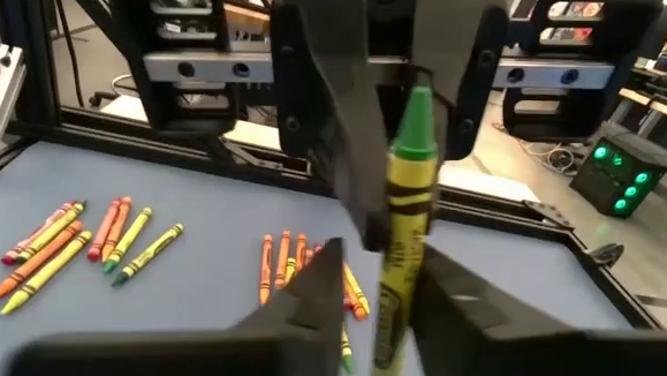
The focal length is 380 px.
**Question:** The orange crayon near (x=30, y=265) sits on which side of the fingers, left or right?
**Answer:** left

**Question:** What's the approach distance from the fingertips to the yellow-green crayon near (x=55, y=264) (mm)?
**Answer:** 163

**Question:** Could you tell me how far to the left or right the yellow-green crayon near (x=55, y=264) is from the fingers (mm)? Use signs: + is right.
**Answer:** -234

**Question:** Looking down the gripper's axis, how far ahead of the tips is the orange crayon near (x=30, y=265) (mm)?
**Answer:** 157

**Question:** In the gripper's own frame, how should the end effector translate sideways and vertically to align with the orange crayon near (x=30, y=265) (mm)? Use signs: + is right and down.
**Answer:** -249, 100

